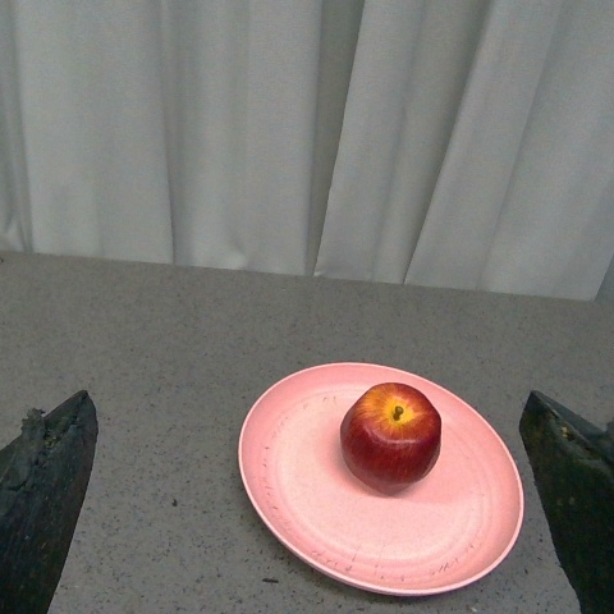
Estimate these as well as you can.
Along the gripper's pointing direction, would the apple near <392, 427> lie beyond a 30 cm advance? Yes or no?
no

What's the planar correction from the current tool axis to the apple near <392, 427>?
right 9.3 cm, down 19.8 cm

